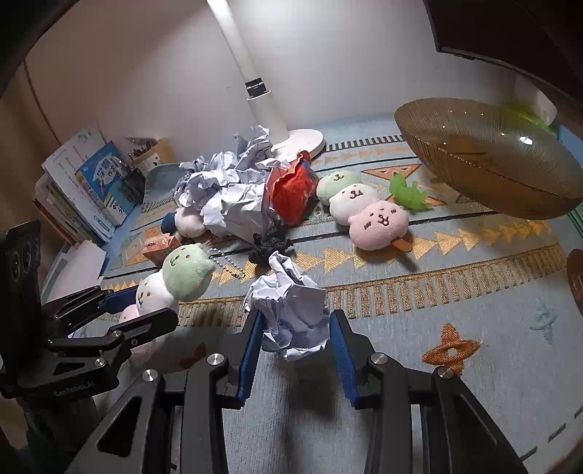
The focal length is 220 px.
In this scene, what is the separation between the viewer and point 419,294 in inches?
5.86

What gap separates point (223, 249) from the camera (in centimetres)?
25.2

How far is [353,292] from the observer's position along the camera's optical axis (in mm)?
169

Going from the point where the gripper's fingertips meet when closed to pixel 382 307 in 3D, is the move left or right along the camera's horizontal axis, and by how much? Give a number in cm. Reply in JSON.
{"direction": "right", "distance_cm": 6.4}

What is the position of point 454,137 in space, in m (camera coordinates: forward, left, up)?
(0.240, -0.246, 0.184)

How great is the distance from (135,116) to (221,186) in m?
0.432

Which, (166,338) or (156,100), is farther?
(156,100)

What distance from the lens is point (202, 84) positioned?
0.336 metres

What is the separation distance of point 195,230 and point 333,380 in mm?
231

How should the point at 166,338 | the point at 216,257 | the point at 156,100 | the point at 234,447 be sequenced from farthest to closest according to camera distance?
the point at 156,100, the point at 216,257, the point at 166,338, the point at 234,447

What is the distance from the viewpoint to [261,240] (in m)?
0.215

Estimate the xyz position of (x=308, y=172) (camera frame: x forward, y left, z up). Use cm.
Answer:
(23.6, -1.6, 9.5)

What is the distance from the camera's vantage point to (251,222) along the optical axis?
21.0cm

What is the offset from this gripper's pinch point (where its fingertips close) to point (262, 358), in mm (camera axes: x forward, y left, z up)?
(28, 25, -39)

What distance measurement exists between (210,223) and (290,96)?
319 mm

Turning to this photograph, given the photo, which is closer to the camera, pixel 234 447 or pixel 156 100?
pixel 234 447

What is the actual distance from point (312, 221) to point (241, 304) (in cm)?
11.1

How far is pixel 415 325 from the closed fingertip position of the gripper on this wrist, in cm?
8.5

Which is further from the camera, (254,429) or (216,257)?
(216,257)

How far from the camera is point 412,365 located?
120mm

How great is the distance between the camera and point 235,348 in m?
0.085

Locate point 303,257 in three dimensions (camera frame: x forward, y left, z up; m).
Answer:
(0.208, -0.009, 0.001)

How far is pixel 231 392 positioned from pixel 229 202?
0.175 m

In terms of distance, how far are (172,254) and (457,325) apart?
21.7cm

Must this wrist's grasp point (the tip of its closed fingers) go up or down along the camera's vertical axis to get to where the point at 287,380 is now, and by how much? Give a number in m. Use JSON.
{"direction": "down", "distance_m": 0.049}

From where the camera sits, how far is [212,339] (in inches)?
7.11

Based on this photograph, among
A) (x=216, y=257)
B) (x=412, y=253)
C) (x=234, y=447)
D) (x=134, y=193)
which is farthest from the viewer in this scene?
(x=134, y=193)
